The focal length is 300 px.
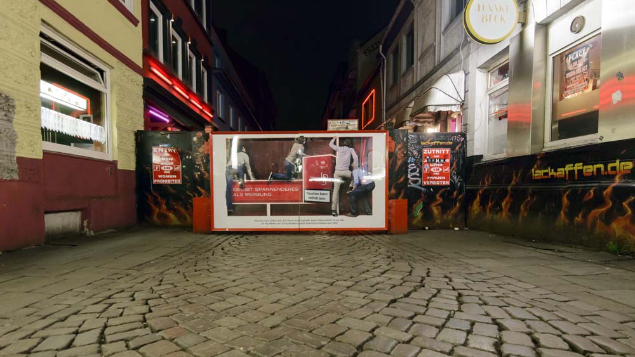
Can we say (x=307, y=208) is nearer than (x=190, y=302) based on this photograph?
No

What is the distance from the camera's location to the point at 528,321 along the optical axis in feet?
7.72

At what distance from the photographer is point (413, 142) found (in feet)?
23.7

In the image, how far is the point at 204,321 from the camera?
7.82 feet

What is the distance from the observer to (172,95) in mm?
9742

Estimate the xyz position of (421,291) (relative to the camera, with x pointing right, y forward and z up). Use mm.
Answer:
(1074, 3059, -1162)

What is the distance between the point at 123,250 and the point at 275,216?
2828 mm

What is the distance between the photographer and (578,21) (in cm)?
516

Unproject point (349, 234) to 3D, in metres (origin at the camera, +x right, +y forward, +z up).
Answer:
(0.72, 6.66, -1.26)

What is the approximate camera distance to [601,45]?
4.73 meters

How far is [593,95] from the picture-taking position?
499 centimetres

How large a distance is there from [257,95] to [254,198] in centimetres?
3355

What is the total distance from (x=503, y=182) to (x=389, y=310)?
5.29 meters

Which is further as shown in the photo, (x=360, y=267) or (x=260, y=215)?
(x=260, y=215)

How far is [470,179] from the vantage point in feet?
24.4

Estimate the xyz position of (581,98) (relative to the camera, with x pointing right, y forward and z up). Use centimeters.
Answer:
(462, 520, 140)

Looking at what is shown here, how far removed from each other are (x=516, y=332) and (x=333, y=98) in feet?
142

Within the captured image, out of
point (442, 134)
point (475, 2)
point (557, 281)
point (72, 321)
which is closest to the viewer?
point (72, 321)

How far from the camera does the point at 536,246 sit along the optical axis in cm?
514

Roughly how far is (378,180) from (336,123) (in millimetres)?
2940

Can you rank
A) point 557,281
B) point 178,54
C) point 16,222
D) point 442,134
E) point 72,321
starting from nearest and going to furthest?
point 72,321 → point 557,281 → point 16,222 → point 442,134 → point 178,54

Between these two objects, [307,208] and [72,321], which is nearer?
[72,321]

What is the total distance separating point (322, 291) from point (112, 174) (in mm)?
6405
